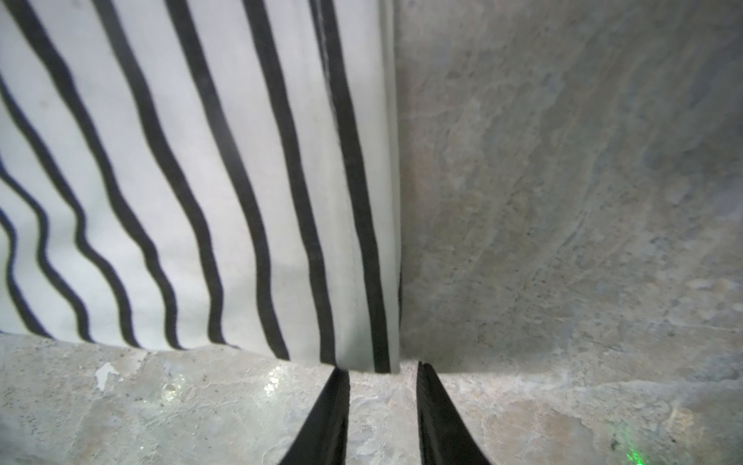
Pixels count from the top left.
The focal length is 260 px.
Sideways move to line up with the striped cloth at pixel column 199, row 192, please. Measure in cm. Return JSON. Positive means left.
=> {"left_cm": 5.0}
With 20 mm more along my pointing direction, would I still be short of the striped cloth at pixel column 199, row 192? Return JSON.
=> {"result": false}
